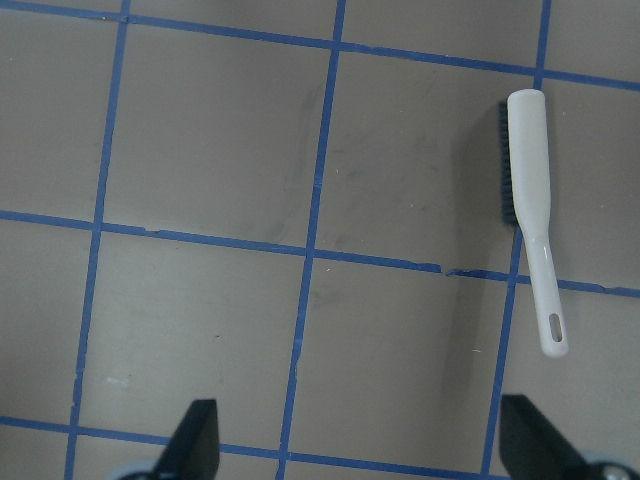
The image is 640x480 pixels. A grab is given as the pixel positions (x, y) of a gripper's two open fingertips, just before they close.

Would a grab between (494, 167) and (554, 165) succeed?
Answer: No

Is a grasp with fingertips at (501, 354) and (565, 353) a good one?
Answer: No

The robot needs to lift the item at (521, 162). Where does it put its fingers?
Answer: [[490, 224], [559, 223]]

